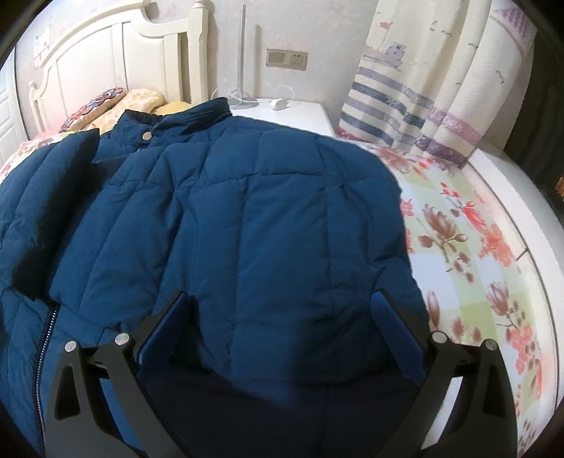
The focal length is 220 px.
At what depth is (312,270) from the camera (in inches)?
4.27

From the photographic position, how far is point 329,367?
8.8cm

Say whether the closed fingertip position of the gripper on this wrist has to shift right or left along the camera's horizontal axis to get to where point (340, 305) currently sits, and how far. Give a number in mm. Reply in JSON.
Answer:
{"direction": "right", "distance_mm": 28}

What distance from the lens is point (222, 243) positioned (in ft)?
0.394

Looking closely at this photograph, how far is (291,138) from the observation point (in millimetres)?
164

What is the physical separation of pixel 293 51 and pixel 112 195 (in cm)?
96.6

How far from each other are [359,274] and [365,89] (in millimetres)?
719

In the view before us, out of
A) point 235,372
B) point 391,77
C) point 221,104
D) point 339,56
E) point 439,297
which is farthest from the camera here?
point 339,56

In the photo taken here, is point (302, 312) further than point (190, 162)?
No

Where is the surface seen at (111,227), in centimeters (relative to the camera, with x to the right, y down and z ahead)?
(-12.3, -0.4, 12.3)

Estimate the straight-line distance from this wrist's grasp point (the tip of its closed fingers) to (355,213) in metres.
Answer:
0.065

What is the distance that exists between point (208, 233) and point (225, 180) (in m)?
0.043

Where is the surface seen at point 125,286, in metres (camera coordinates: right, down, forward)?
(-0.091, 0.032, 0.101)

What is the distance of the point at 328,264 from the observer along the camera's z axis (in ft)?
0.365

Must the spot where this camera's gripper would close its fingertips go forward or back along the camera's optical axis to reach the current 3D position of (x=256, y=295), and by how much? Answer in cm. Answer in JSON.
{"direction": "back", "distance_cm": 2.6}

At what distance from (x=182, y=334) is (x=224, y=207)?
79mm

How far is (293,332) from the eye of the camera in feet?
0.305

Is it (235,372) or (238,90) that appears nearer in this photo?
(235,372)

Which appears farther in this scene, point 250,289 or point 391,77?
point 391,77

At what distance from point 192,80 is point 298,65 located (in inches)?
19.05

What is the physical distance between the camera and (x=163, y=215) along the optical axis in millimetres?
135

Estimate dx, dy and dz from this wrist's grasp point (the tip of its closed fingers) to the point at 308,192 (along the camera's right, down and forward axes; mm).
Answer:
(15, -61, 4)

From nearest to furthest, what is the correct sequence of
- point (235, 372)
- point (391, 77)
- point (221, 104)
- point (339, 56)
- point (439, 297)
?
1. point (235, 372)
2. point (439, 297)
3. point (221, 104)
4. point (391, 77)
5. point (339, 56)

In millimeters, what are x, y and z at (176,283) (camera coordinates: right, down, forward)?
(-60, 29, 112)

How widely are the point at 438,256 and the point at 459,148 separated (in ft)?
0.883

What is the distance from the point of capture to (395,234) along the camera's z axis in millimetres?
124

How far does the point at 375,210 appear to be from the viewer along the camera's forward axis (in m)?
0.133
